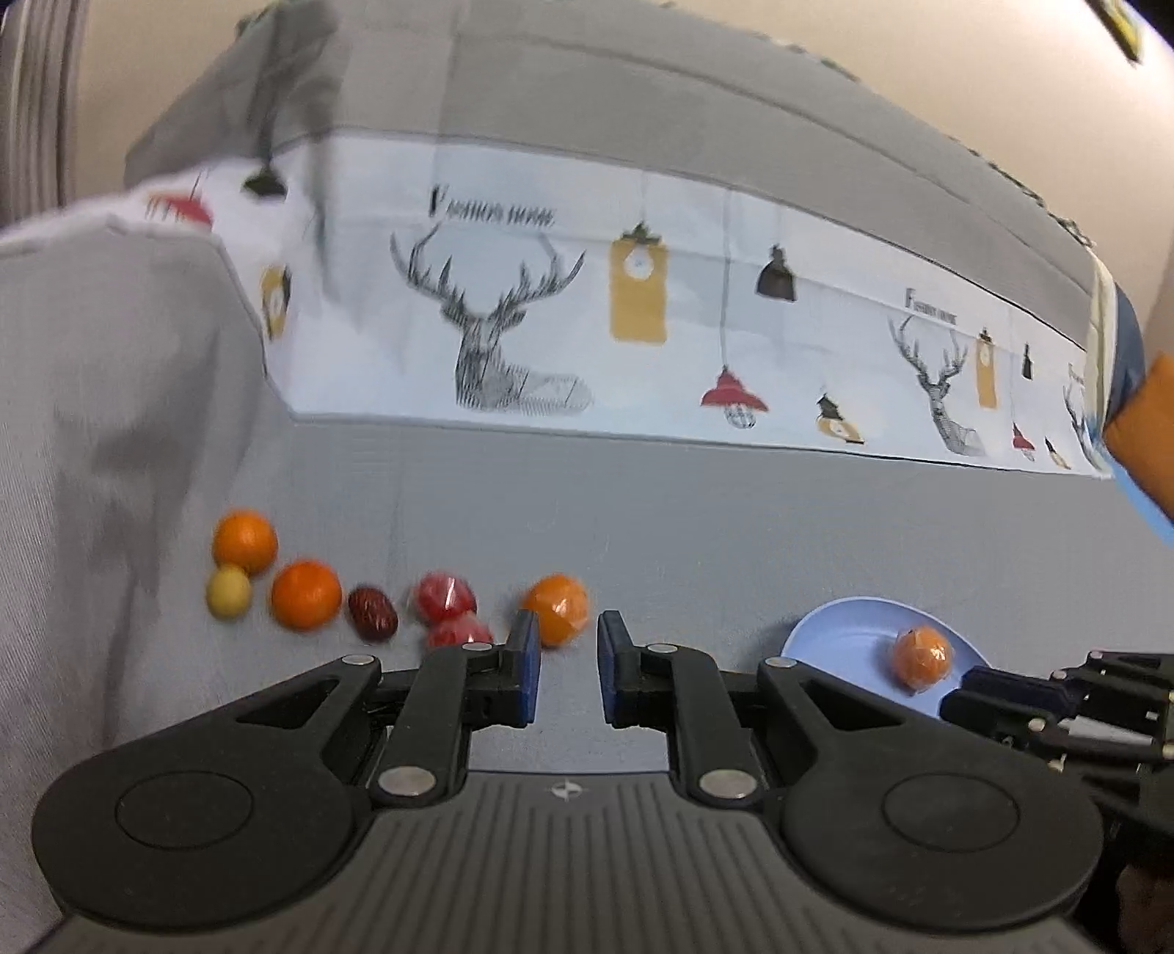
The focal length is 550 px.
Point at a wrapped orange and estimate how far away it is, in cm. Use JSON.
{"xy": [558, 606], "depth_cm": 27.2}
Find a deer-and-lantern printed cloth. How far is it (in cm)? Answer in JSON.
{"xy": [661, 309], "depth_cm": 54.0}
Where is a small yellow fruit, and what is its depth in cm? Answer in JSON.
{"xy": [228, 591], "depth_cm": 24.0}
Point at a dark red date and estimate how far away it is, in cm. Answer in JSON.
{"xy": [373, 613], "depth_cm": 25.5}
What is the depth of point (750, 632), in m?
0.318
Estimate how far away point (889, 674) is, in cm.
29.8
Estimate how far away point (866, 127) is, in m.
0.535
